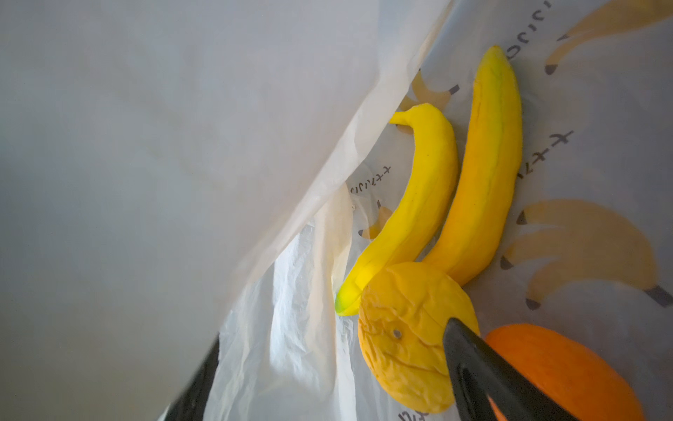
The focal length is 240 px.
Considering only the image, should the lumpy yellow fruit located at (x=404, y=339) be slid left or right to align with the gripper?
left
Horizontally, does moving the gripper right lead toward the orange tangerine located at (x=568, y=367)?
yes
